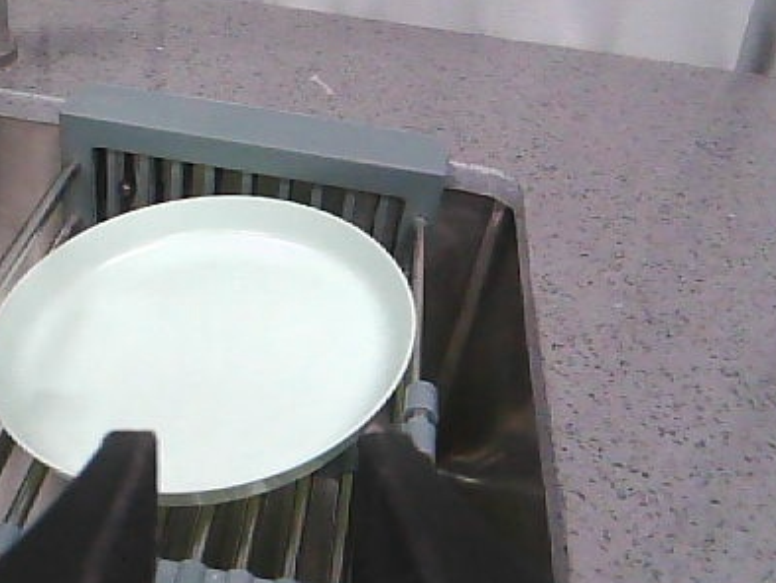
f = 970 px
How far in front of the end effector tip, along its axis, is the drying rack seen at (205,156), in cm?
37.1
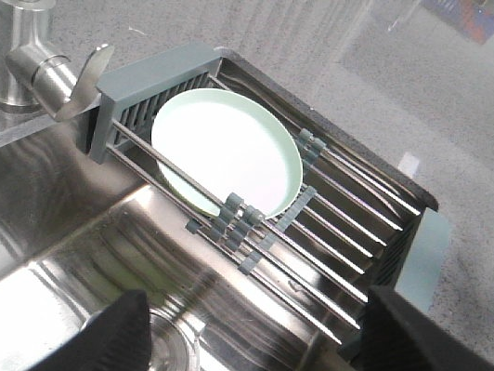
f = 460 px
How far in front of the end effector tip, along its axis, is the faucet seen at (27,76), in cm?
26.9
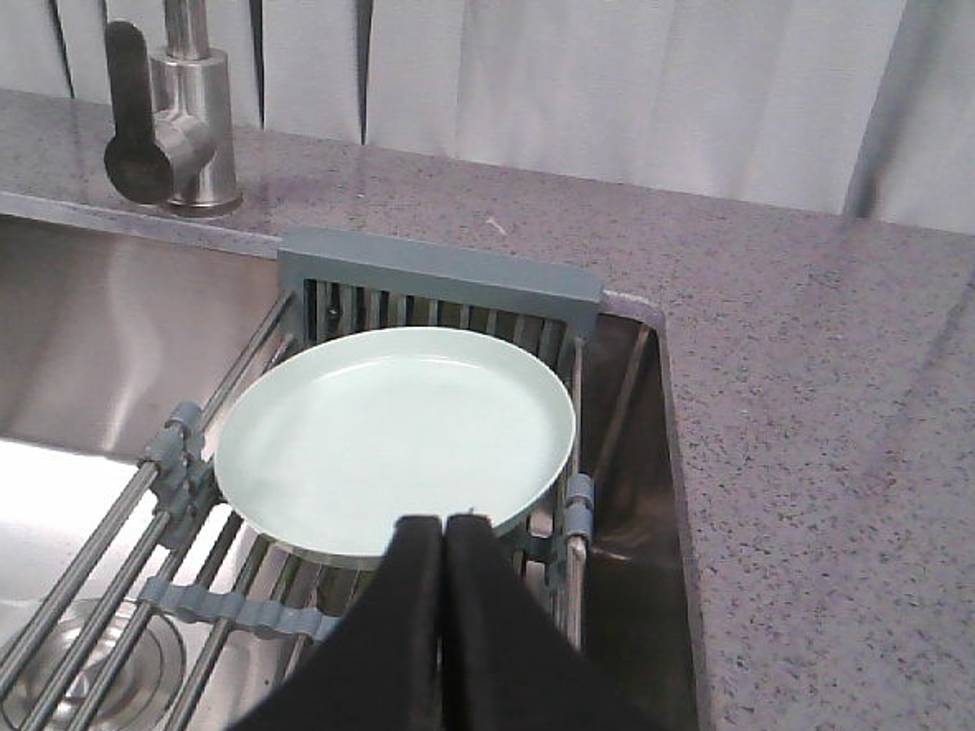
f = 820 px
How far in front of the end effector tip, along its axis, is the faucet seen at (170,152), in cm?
36.7
